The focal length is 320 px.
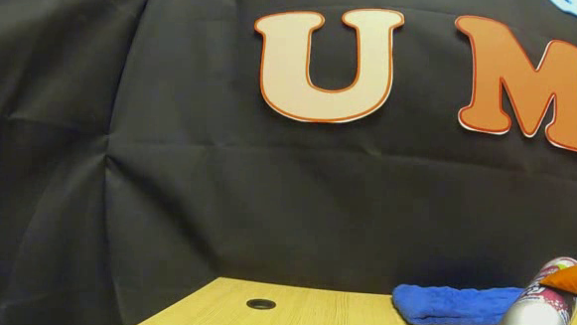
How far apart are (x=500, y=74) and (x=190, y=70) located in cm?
68.9

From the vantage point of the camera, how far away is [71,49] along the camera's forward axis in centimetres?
52.1

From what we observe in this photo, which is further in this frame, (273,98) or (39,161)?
(273,98)

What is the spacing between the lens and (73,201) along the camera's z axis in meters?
0.548

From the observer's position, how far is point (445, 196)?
1.929 ft

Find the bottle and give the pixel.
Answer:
(532,322)

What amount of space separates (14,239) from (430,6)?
1.007 m

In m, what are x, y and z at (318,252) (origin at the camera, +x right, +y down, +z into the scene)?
(0.064, 0.216, 0.645)

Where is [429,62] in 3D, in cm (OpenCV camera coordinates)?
(29.1, -25.7, 60.2)

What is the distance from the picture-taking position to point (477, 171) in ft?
1.881

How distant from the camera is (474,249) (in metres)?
0.570

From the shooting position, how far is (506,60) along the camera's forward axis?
1.806ft

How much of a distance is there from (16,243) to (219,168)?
46.4 cm

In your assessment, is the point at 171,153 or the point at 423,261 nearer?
the point at 423,261

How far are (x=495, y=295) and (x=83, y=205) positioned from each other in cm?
90.5

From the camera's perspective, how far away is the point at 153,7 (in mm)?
705

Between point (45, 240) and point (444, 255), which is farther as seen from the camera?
point (444, 255)

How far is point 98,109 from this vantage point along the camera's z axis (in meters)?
0.612
